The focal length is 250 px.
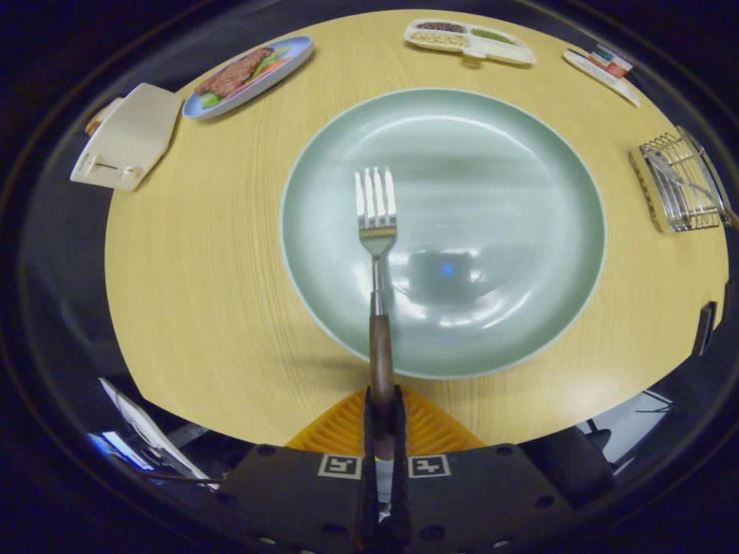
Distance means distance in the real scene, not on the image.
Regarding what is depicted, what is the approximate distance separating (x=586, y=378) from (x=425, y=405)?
0.484 ft

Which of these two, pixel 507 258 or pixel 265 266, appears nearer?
pixel 507 258

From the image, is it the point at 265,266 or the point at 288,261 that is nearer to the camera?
the point at 288,261

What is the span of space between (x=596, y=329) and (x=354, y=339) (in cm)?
17.9

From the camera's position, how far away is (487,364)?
125 mm

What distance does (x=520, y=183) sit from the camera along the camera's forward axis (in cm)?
13.0

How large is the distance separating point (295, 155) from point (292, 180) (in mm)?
54

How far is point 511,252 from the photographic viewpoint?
0.441 feet

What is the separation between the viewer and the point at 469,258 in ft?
0.459

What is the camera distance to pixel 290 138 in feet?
0.559

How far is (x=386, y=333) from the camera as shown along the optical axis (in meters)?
0.130

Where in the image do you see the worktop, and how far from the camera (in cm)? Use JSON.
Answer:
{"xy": [202, 269], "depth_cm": 19.2}

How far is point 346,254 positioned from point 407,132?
0.106m

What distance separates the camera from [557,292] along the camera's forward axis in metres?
0.123

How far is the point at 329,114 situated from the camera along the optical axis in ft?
0.536

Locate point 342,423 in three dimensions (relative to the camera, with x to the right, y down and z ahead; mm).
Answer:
(-14, 76, 94)

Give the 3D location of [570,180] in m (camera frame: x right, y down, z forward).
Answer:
(0.132, -0.077, 0.112)
